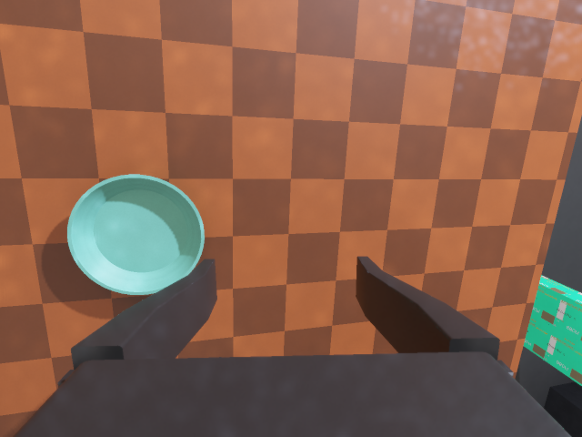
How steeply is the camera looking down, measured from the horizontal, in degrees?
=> 69
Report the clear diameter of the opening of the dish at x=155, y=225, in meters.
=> 0.072
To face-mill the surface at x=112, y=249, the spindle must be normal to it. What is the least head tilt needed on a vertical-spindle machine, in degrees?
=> 0
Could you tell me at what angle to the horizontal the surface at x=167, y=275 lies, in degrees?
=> 47
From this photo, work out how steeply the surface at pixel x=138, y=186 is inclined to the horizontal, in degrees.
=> 44
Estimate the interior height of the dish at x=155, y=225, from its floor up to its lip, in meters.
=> 0.010
